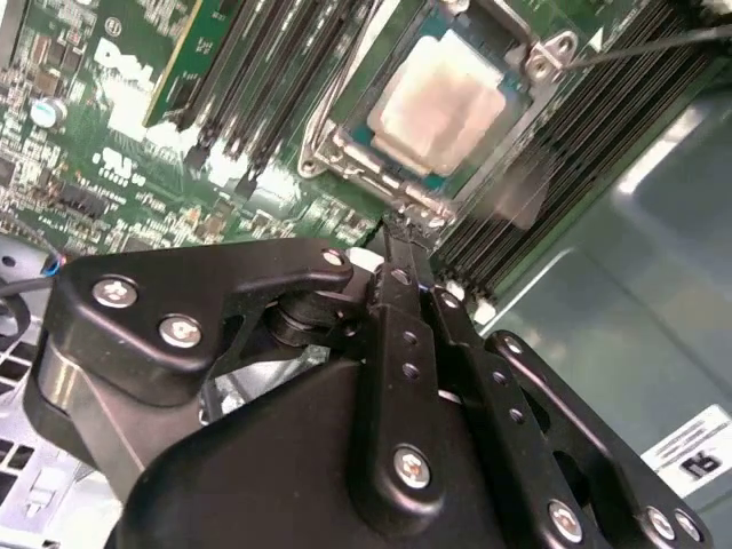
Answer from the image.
Between the spot at column 182, row 278 and the spot at column 238, row 181, the nearer to the camera turns out to be the spot at column 182, row 278.
Between the spot at column 105, row 275 and the spot at column 705, row 387, the nearer to the camera turns out to be the spot at column 105, row 275.
Between the spot at column 456, row 491 and the spot at column 127, row 237, the nearer to the camera turns out to be the spot at column 456, row 491.
As the crow flies, the spot at column 105, row 275 to the spot at column 127, row 237 is 14.1 cm.
The spot at column 62, row 18 and the spot at column 456, row 491 sit about 18.6 cm from each other.
The scene depth at the spot at column 62, row 18 is 15.1 cm.
